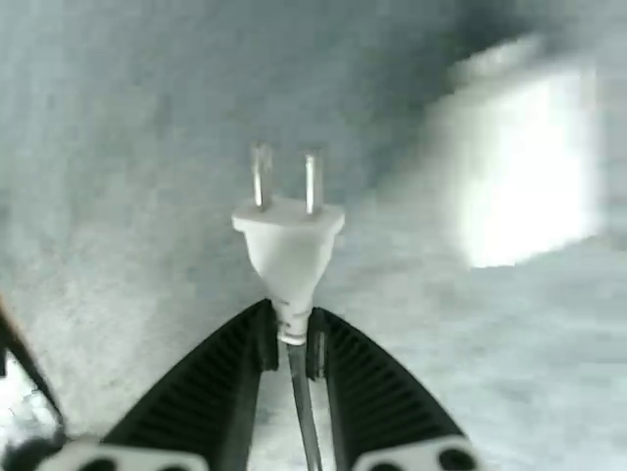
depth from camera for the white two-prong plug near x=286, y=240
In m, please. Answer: Around 0.109 metres
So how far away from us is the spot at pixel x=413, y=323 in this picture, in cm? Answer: Around 15.1 centimetres
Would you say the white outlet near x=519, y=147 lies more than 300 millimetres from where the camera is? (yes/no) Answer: No
